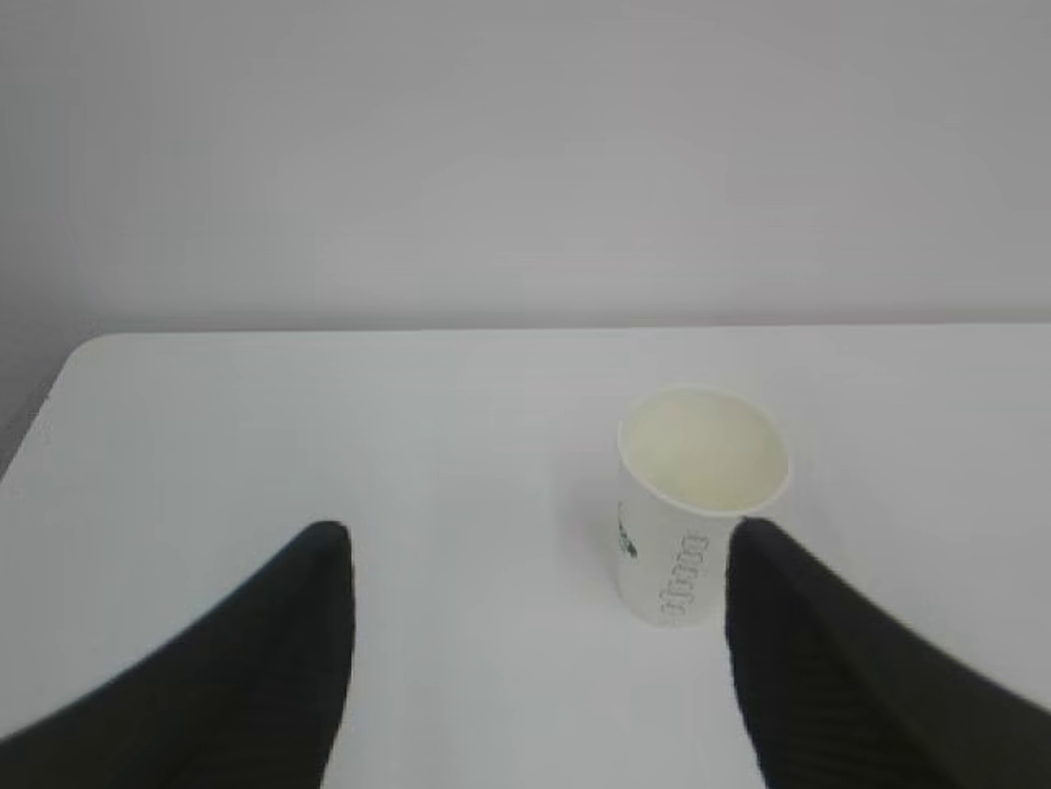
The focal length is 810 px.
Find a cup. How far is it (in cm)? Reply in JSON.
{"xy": [706, 461], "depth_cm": 45.4}
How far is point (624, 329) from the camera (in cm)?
66.1
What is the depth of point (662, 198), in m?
0.601
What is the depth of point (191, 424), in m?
0.561
